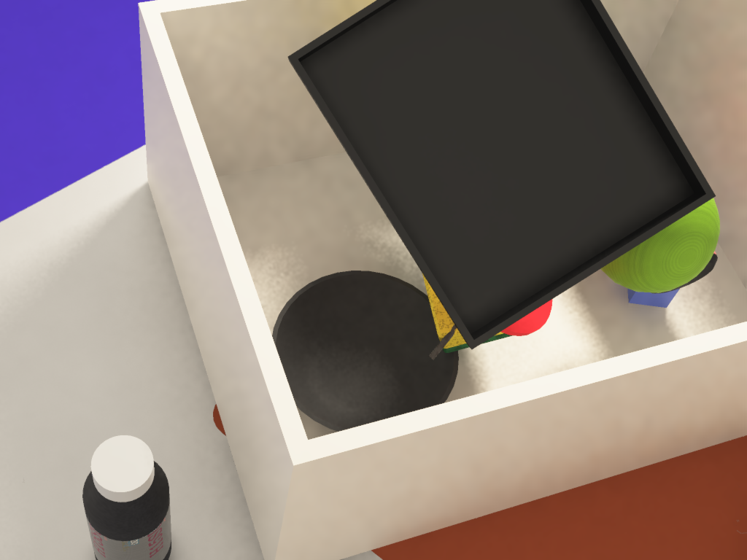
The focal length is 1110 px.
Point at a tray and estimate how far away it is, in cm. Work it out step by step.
Position in the image: (502, 144)
Edge pixels: (378, 203), (627, 47)
Span in the image = sqrt((627 - 378)^2 + (203 - 47)^2) = 294 px
Real span: about 15.6 cm
Depth = focal length * real span / span in the image = 1110 * 15.6 / 294 = 58.9 cm
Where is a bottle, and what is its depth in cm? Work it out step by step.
Position in the image: (128, 502)
Edge pixels: (82, 497), (169, 497)
Span in the image = 169 - 82 = 87 px
Real span: about 4.3 cm
Depth = focal length * real span / span in the image = 1110 * 4.3 / 87 = 54.9 cm
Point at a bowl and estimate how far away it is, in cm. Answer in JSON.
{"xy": [362, 350], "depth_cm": 72.8}
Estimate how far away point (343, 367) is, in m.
0.72
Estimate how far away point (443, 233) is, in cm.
61.2
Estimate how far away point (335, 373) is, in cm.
71.6
